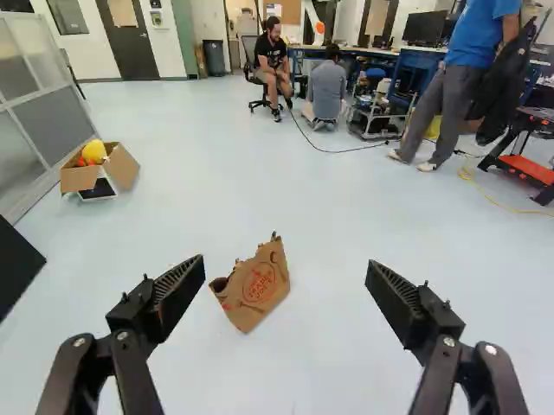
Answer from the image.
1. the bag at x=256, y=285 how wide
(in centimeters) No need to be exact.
Somewhere near 33 cm.
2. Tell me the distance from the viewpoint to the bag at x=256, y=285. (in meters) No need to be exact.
That's 0.87 m.
